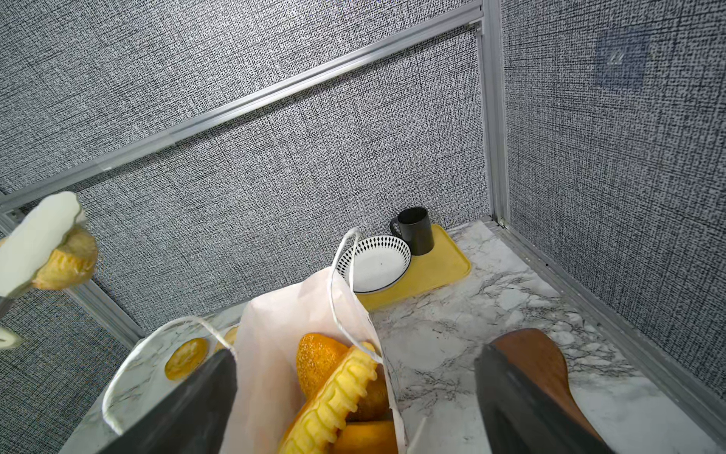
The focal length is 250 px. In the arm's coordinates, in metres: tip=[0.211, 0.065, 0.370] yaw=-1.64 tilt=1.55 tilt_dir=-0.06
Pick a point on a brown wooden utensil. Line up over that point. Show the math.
Brown wooden utensil: pixel (538, 361)
Where the gripper would land: below the image
Offset right in the image: about 0.177 m
Offset up in the image: about 0.196 m
Image right, in the arm's axes = (cos(yaw), sin(yaw)) = (cos(-1.64), sin(-1.64)) = (-0.069, -0.998)
Image up, in the arm's axes = (-sin(yaw), cos(yaw)) = (0.998, -0.069)
Move = offset right * image right + offset up * image up = 0.177 * (-0.069, -0.998) + 0.196 * (0.998, -0.069) = (0.183, -0.190) m
Goal = tip + move = (0.211, 0.065) + (0.183, -0.190) = (0.394, -0.125) m
Length of the move = sqrt(0.183^2 + (-0.190)^2) = 0.264 m
Lined up to begin with (within 0.02 m)? 0.264 >= 0.02, so no
